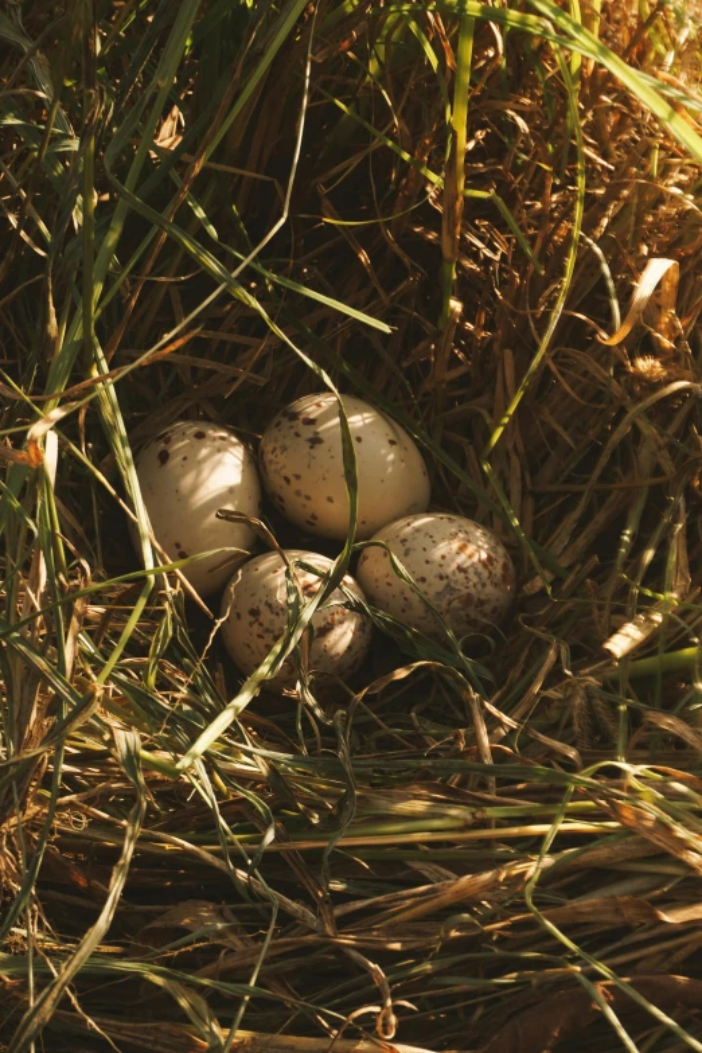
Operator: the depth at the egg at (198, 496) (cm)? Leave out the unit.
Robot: 43.5
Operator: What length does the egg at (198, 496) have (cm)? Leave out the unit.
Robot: 4.4
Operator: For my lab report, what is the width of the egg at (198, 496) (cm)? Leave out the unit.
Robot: 2.9
